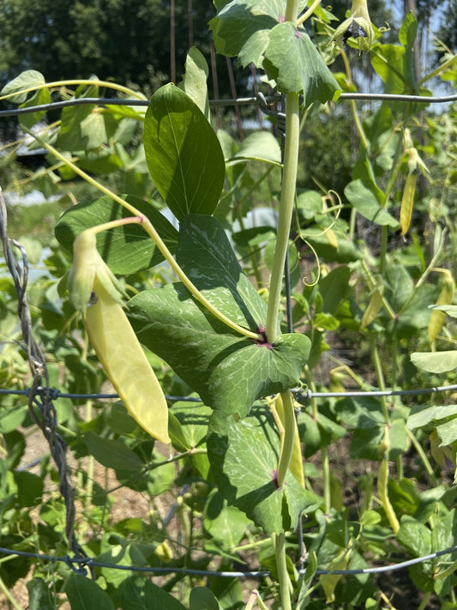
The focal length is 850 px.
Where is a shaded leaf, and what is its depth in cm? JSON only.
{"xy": [182, 153], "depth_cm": 33.3}
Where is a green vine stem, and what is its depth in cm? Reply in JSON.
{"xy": [285, 211], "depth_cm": 31.3}
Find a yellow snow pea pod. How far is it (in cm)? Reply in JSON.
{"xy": [116, 337], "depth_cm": 27.2}
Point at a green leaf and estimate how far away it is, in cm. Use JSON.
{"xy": [208, 336], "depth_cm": 32.7}
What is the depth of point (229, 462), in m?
0.379
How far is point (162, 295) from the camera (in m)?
0.323
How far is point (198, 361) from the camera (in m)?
0.329
